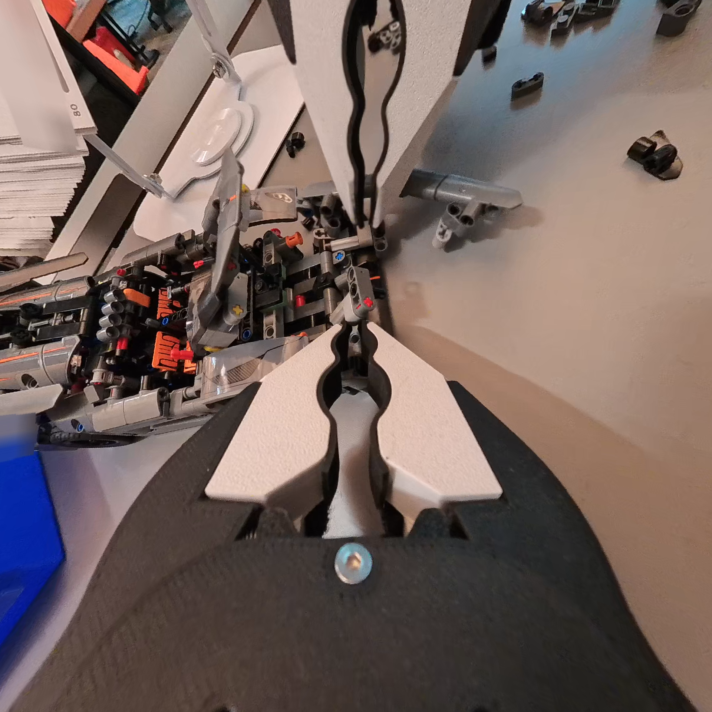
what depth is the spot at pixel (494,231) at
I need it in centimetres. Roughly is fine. 15 cm
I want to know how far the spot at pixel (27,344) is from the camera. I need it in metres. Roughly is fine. 0.17 m
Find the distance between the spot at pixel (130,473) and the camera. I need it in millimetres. 217 mm
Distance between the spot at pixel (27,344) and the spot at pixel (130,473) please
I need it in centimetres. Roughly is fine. 11 cm
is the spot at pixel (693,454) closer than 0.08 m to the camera no
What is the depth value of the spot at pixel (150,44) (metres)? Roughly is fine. 2.84 m
